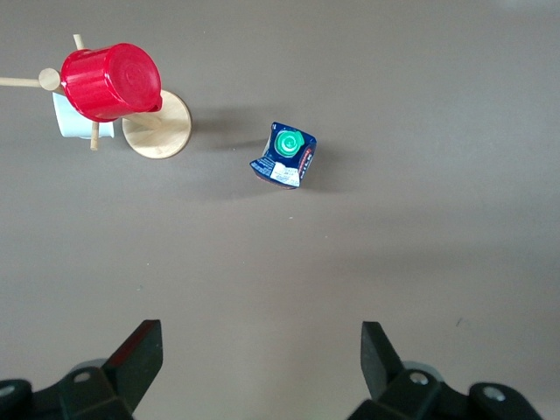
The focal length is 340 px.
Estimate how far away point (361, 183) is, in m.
0.623
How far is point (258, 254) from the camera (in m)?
0.638
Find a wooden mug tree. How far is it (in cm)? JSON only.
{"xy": [158, 135], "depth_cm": 60.4}
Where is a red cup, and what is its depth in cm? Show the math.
Location: (110, 80)
Edges: (64, 90), (160, 75)
Apparent span = sqrt((160 - 64)^2 + (90 - 75)^2) = 97 px
True span: about 10.0 cm
Distance from the camera = focal length * true span / apparent span = 340 * 10.0 / 97 = 35.1 cm
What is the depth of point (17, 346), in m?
0.662
